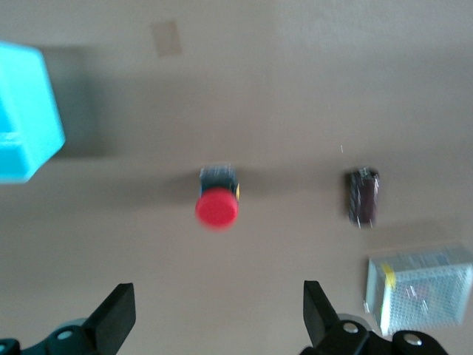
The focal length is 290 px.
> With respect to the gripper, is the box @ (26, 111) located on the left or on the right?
left
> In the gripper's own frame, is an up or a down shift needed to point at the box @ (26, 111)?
up
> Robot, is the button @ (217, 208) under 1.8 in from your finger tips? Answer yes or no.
no
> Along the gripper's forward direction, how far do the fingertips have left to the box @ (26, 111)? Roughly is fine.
3 in
